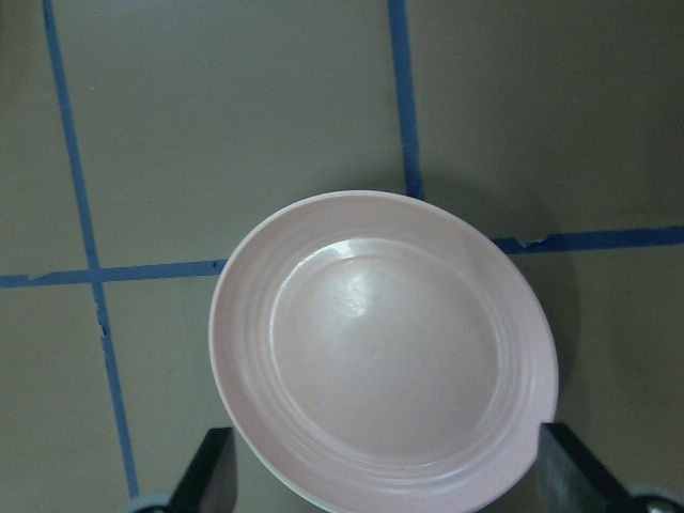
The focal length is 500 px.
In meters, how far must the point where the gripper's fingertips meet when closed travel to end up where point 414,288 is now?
0.145

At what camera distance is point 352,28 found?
0.290 metres

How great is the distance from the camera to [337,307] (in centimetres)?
31.4

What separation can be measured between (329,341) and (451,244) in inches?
4.03

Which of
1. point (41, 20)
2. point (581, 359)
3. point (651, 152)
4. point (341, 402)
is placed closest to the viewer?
point (651, 152)

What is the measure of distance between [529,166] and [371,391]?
0.545ft

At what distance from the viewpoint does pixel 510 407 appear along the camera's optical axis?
0.286m

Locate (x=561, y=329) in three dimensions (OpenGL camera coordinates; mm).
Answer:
(124, -41, -283)

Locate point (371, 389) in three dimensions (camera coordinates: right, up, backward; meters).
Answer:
(0.017, -0.084, -0.316)

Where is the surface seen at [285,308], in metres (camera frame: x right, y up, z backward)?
(-0.038, -0.032, -0.321)

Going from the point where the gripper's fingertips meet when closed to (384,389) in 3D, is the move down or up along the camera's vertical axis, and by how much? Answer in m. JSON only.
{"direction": "down", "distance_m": 0.026}

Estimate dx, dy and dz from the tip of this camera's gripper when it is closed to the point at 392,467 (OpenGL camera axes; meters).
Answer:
(0.018, -0.077, -0.158)

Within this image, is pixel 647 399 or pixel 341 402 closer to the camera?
pixel 647 399

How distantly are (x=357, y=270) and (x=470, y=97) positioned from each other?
11.9 centimetres

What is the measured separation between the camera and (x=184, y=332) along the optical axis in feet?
1.169

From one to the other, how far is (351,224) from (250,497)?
0.220 metres

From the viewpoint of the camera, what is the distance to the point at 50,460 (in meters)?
0.411

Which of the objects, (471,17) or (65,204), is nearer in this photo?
(471,17)

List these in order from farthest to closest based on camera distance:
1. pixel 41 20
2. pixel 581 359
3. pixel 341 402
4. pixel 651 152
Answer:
pixel 41 20, pixel 341 402, pixel 581 359, pixel 651 152

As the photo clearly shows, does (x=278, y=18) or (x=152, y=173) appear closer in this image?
(x=278, y=18)

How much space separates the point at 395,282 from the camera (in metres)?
0.300

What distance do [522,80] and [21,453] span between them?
47.9 centimetres

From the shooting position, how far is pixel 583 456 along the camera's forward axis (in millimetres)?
125

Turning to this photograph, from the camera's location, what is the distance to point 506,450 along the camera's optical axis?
0.286m

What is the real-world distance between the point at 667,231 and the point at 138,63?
1.109 ft

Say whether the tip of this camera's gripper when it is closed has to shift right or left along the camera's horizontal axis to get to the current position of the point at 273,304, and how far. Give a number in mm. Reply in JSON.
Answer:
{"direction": "left", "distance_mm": 59}

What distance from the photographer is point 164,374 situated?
1.203ft
